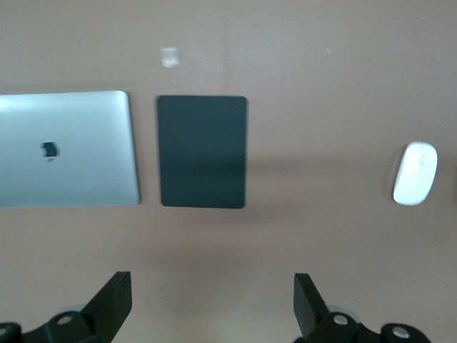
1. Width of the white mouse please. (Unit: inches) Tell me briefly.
Approximately 2.5 inches.
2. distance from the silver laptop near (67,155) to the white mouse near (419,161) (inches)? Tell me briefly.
About 24.8 inches apart.
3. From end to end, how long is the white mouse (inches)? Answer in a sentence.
It's 4.5 inches long.
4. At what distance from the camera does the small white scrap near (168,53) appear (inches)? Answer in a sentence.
It's 18.4 inches away.
